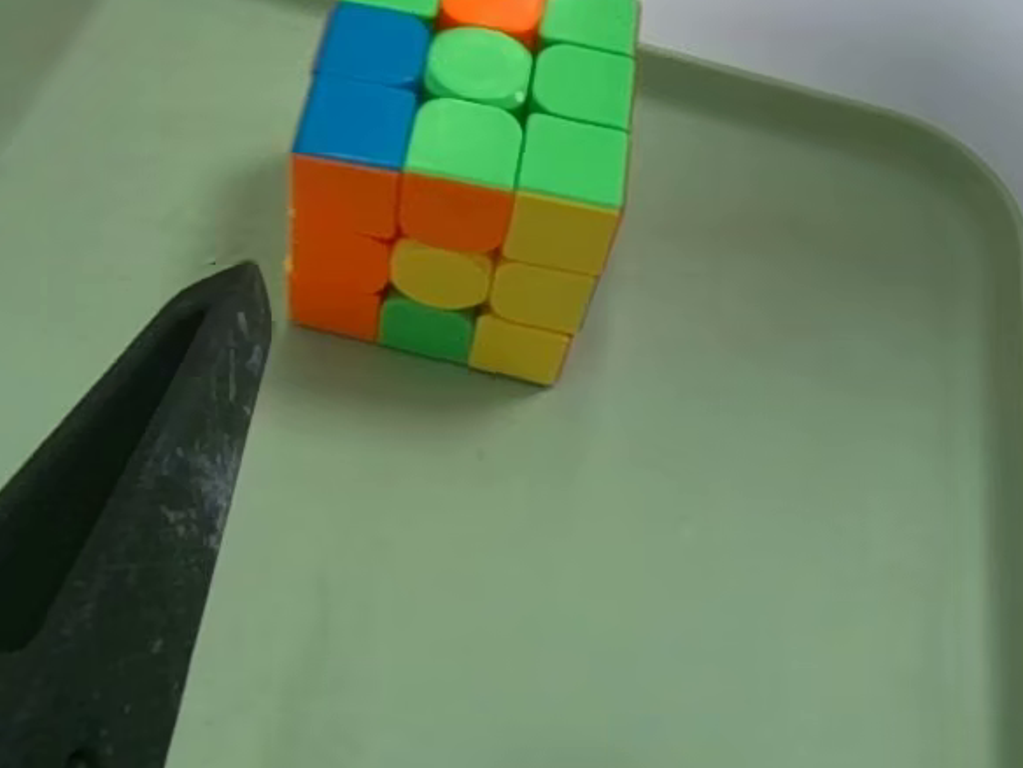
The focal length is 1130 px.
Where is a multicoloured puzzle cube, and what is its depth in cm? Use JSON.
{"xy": [463, 130], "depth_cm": 19.0}
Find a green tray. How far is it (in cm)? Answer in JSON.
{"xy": [619, 688], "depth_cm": 20.1}
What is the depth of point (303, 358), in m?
0.225
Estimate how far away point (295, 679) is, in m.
0.191
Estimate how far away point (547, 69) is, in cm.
20.2
